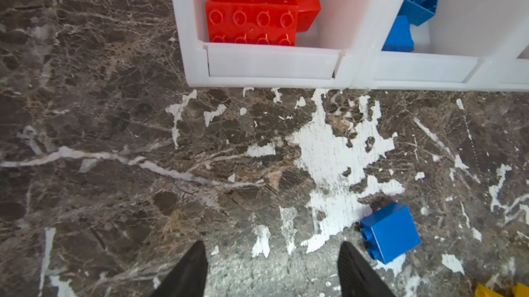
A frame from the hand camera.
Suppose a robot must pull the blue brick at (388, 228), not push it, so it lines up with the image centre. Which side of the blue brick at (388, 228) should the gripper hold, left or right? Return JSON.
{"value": "left"}
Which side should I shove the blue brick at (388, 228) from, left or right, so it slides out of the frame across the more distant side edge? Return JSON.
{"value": "right"}
